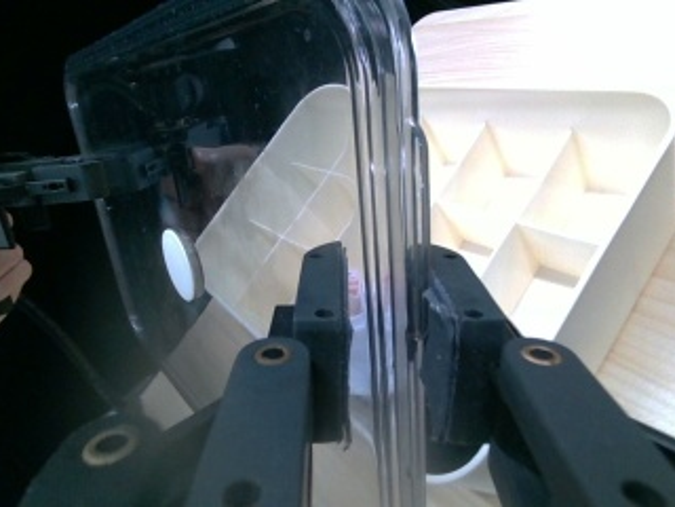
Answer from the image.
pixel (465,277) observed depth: 90 mm
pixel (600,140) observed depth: 240 mm
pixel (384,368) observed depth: 93 mm
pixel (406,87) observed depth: 82 mm
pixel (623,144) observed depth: 231 mm
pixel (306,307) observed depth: 81 mm
